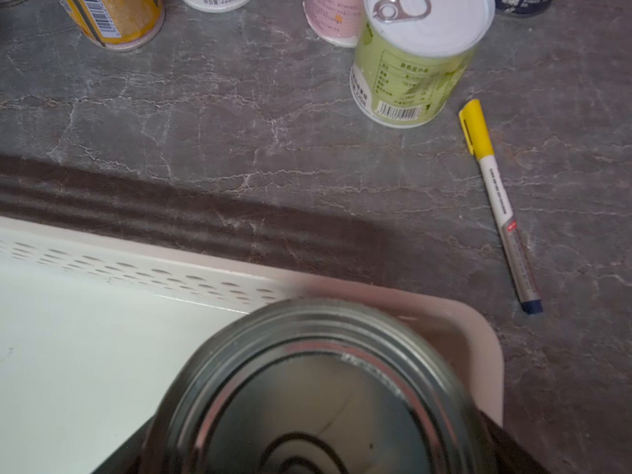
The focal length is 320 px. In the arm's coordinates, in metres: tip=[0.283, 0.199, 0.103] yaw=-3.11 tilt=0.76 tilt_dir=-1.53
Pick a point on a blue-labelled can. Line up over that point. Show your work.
Blue-labelled can: pixel (318, 415)
Spot straight below the gripper: (316, 432)
Gap right in the picture ≈ 0.001 m
Gap up in the picture ≈ 0.007 m
Picture right, in the arm's axes = (cos(yaw), sin(yaw)) = (cos(-3.11), sin(-3.11)) = (-1.000, -0.032)
Picture up, in the arm's axes = (-sin(yaw), cos(yaw)) = (0.032, -1.000)
Move = gap right × picture right + gap up × picture up = 0.001 × (-1.000, -0.032) + 0.007 × (0.032, -1.000) = (-0.001, -0.007) m
New position = tip + move = (0.283, 0.199) + (-0.001, -0.007) = (0.282, 0.192) m
Length of the move = √((-0.001)² + (-0.007)²) = 0.007 m
Lined up before the move (within 0.02 m)? 0.007 < 0.02, so yes
